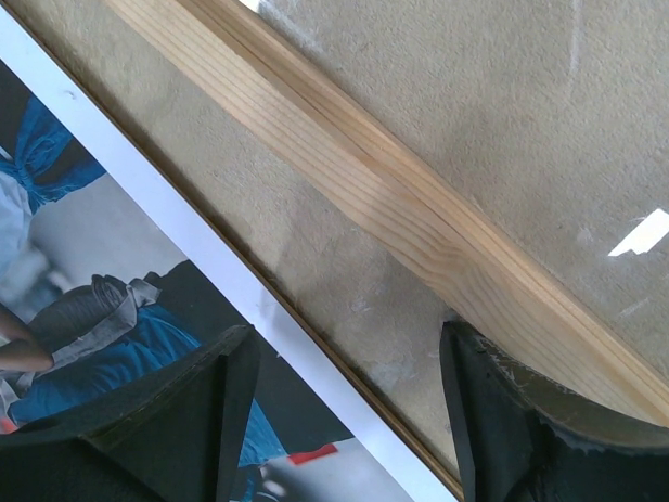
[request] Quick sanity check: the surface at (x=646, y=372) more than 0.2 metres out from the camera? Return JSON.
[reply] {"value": false}
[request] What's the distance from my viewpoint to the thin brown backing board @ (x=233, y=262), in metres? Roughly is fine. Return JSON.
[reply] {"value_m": 0.16}
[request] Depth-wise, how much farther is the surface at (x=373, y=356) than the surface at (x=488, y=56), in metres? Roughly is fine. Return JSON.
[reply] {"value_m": 0.05}
